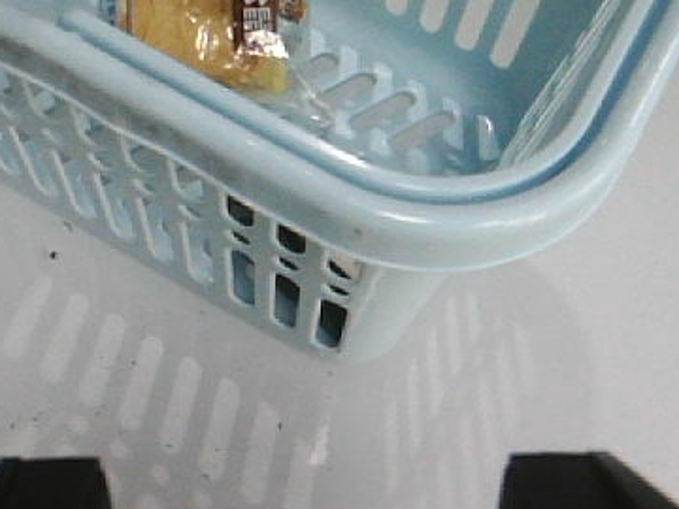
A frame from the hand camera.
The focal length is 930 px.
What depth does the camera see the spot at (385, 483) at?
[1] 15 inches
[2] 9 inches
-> 1
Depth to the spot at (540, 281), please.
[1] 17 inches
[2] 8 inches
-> 1
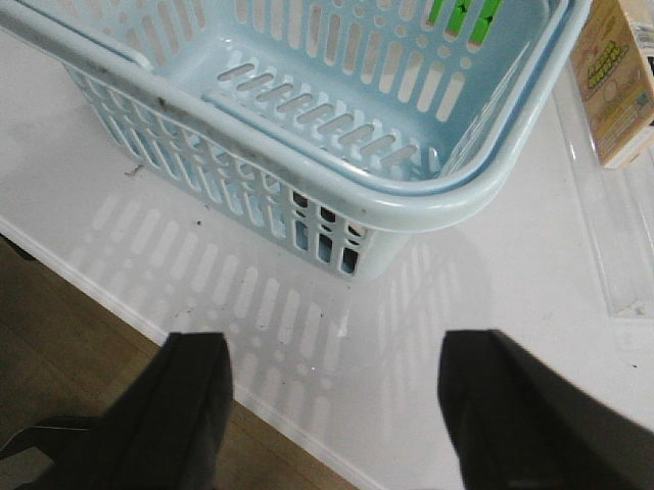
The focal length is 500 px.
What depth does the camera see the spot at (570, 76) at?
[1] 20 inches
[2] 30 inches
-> 1
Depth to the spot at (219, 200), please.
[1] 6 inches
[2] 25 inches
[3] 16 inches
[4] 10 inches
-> 3
